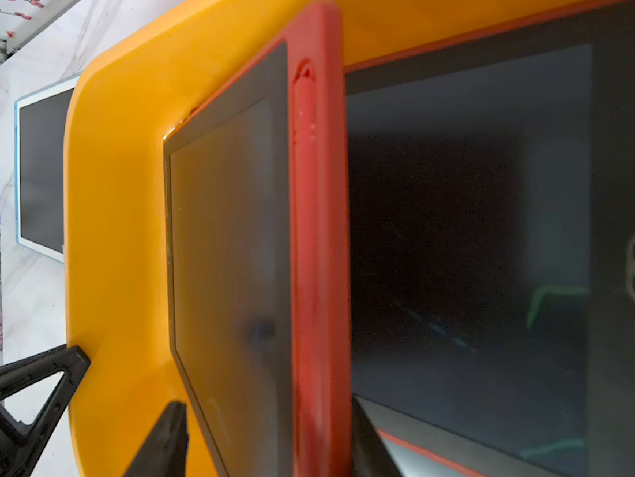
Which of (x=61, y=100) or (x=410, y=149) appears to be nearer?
(x=410, y=149)

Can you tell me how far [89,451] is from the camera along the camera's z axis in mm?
222

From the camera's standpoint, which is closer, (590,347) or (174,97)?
(590,347)

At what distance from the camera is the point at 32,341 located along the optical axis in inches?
18.59

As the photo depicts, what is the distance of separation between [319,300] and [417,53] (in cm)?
10.9

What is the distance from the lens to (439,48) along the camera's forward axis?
14.3cm

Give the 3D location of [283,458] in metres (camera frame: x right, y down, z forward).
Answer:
(-0.009, 0.047, 0.092)

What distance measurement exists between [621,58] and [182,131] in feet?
0.566

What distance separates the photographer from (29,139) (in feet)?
1.427

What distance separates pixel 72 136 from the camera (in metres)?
0.209

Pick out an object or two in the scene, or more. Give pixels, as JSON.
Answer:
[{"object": "top writing tablet", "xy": [227, 268]}]

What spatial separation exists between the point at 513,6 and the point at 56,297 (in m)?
0.484

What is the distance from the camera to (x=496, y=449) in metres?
0.142

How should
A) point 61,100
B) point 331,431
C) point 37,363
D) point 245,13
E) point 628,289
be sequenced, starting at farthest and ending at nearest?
point 61,100, point 37,363, point 245,13, point 628,289, point 331,431

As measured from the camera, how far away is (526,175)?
0.128m

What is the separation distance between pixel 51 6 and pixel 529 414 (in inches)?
23.03

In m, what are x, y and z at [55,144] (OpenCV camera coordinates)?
(-0.294, -0.098, 0.385)

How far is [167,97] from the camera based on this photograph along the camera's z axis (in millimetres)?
215
